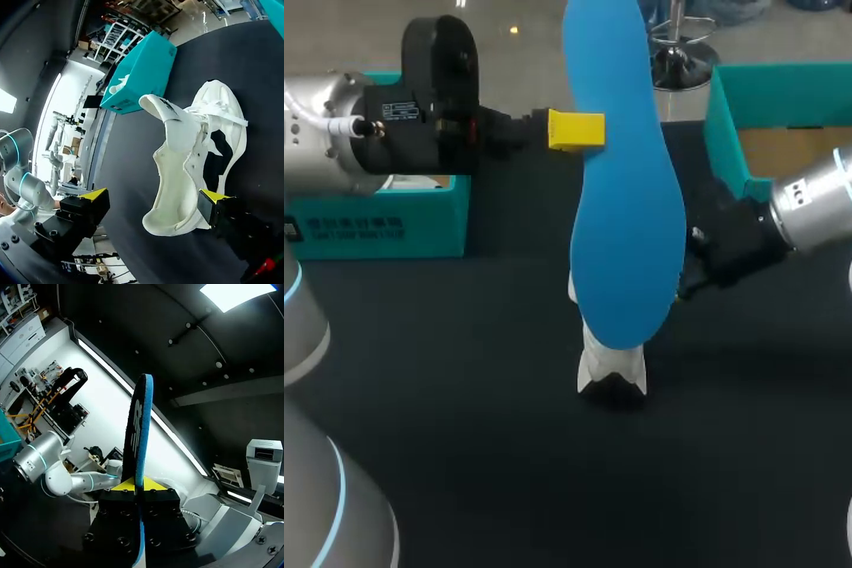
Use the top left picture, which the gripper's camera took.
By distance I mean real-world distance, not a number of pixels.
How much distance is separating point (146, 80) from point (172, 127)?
1.034ft

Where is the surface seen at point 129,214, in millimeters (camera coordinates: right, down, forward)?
(-48, 254, 389)

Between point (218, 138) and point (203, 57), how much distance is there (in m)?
0.300

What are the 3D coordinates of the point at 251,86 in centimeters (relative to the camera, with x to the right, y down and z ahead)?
(21.3, -11.4, 15.5)

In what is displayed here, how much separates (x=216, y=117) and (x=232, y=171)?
101 millimetres

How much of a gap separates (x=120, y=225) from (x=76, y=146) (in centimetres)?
424.7

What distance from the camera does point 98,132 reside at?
1211 mm

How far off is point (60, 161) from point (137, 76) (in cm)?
168.3

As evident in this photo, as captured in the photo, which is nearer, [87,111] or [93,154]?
[93,154]

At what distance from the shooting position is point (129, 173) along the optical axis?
1.491ft

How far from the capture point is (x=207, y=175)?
0.470 feet

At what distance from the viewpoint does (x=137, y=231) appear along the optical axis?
13.03 inches

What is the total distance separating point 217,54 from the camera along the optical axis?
0.242 meters

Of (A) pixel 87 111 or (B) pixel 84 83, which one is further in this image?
(B) pixel 84 83

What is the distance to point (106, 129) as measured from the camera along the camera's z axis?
919 millimetres

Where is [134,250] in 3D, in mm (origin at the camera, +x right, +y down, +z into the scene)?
(-40, 378, 312)

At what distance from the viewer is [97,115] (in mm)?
1613

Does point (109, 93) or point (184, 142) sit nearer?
point (184, 142)

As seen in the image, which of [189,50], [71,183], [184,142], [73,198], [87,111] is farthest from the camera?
[71,183]

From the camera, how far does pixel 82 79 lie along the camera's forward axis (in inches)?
153.49

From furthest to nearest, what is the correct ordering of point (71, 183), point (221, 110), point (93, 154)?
point (71, 183)
point (93, 154)
point (221, 110)

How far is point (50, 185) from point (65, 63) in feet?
15.031

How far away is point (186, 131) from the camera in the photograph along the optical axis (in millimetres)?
121
